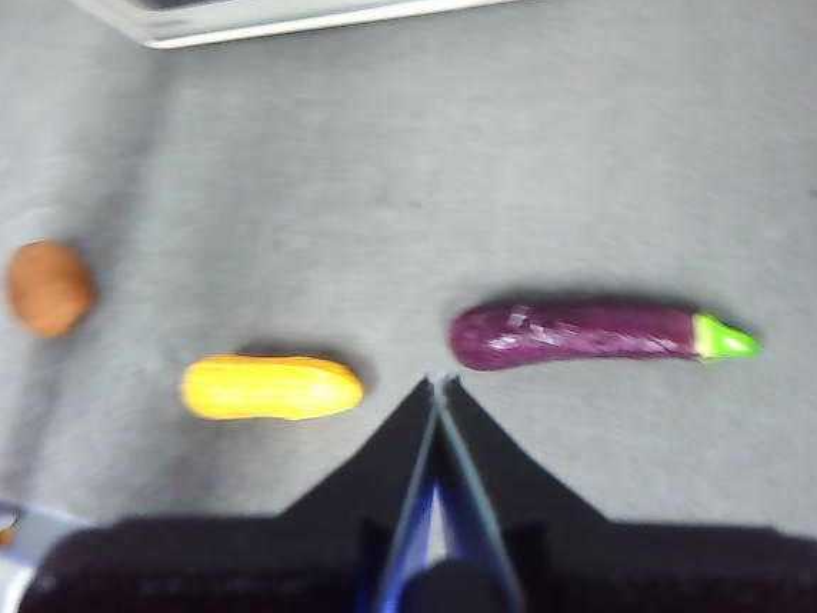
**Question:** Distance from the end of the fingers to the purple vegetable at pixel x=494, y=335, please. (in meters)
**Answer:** 0.243

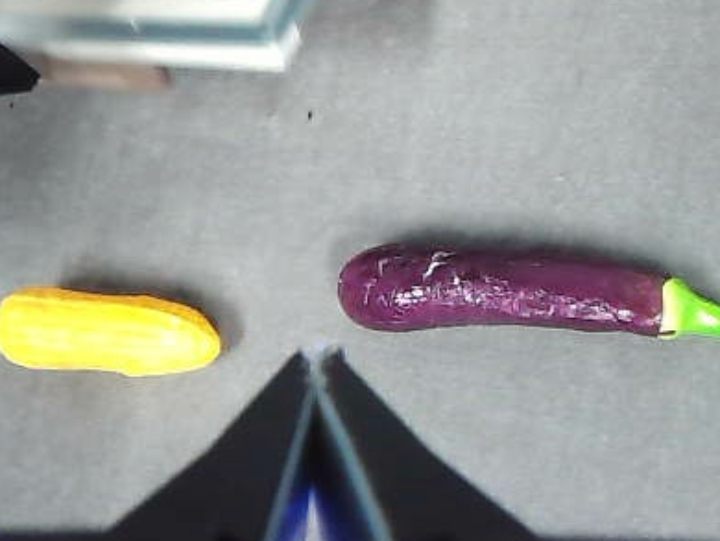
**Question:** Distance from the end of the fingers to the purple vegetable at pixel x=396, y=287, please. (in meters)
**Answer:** 0.247

